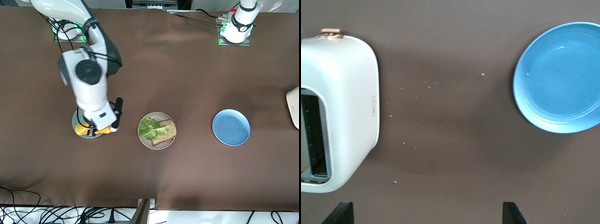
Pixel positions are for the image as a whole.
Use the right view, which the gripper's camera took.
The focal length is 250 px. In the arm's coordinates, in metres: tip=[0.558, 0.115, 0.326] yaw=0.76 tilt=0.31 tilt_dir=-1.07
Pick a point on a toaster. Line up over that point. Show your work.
Toaster: pixel (316, 112)
Spot straight below the gripper: (453, 77)
Gap right in the picture ≈ -0.191 m
Gap up in the picture ≈ -0.015 m
Picture right, in the arm's axes = (cos(yaw), sin(yaw)) = (cos(0.76), sin(0.76)) = (0.725, 0.689)
Picture up, in the arm's axes = (-sin(yaw), cos(yaw)) = (-0.689, 0.725)
Move = gap right * picture right + gap up * picture up = -0.191 * (0.725, 0.689) + (-0.015) * (-0.689, 0.725) = (-0.128, -0.142) m
Target = tip + move = (0.558, 0.115) + (-0.128, -0.142) = (0.430, -0.027) m
Distance to move = sqrt((-0.128)^2 + (-0.142)^2) = 0.191 m
Lined up before moving (within 0.02 m)? 0.191 >= 0.02, so no
